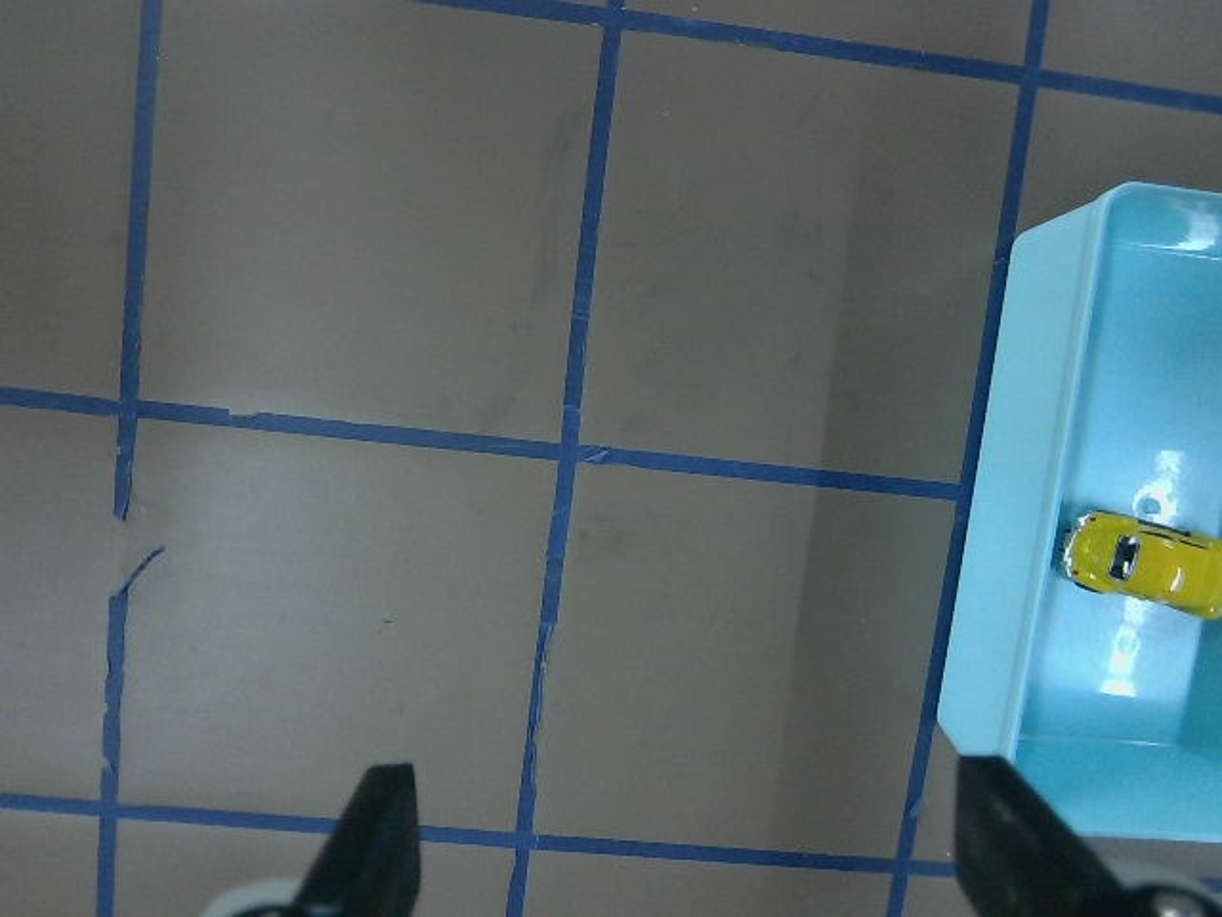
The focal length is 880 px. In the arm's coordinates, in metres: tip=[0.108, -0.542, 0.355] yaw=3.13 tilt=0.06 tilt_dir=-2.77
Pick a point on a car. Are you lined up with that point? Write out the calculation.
Car: pixel (1114, 553)
Going straight down, the gripper lands at: (605, 515)
Offset right in the image ~ 0.289 m
Offset up in the image ~ -0.025 m
Image right, in the arm's axes = (cos(yaw), sin(yaw)) = (cos(3.13), sin(3.13)) = (-1.000, 0.012)
Image up, in the arm's axes = (-sin(yaw), cos(yaw)) = (-0.012, -1.000)
Move = offset right * image right + offset up * image up = 0.289 * (-1.000, 0.012) + (-0.025) * (-0.012, -1.000) = (-0.289, 0.028) m
Goal = tip + move = (0.108, -0.542) + (-0.289, 0.028) = (-0.181, -0.514) m
Length of the move = sqrt((-0.289)**2 + 0.028**2) = 0.290 m
Lined up (within 0.02 m)? 0.290 >= 0.02, so no
